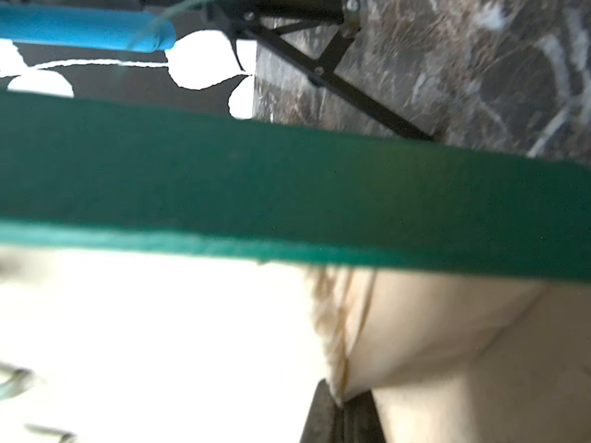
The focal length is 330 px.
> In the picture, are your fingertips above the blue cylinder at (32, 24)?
No.
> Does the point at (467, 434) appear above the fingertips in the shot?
No.
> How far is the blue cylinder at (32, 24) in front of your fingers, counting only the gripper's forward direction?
0.163 m ahead.
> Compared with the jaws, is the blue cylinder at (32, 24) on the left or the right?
Left, I think.
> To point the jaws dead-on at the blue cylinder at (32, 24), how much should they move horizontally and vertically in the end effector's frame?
It's 0.189 m left and 0.087 m up in the gripper's frame.
